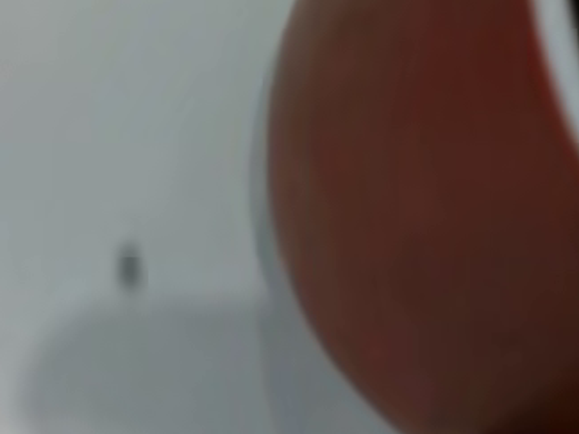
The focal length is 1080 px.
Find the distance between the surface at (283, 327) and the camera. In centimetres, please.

Roughly 17.2 cm from the viewpoint.

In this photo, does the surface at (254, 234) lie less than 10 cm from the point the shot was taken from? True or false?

False.

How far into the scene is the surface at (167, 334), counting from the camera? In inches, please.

I'd say 6.6 in.

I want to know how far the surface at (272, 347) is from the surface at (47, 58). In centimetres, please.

Just about 5.7 cm.

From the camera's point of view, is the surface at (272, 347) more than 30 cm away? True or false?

False.

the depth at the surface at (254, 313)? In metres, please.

The depth is 0.172 m.

